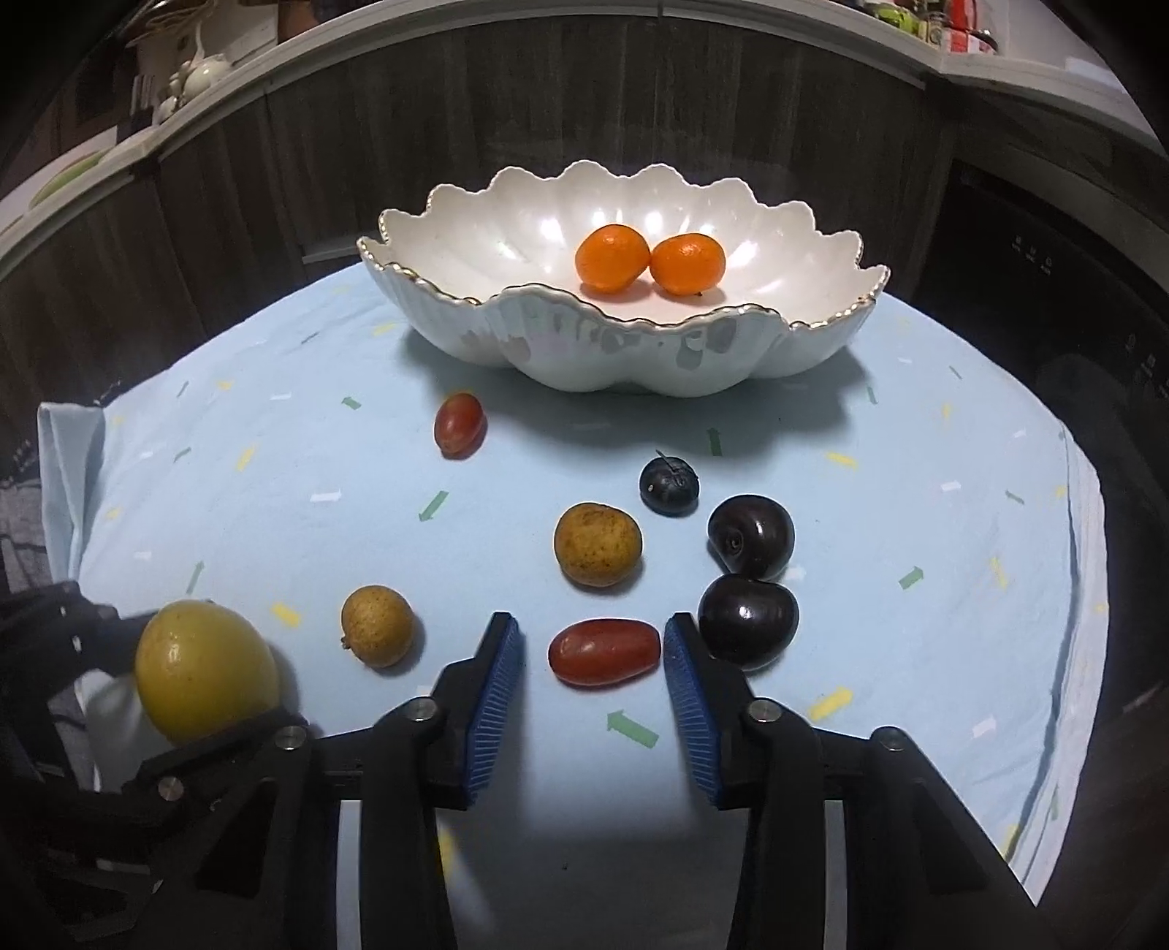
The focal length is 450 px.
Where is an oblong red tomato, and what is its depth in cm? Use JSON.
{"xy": [605, 652], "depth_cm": 11.2}
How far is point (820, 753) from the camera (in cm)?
6.2
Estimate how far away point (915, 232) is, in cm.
42.8
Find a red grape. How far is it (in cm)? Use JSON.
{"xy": [459, 424], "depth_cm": 16.9}
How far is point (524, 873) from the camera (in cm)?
8.3
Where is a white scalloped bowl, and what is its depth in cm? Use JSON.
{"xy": [585, 351], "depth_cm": 14.2}
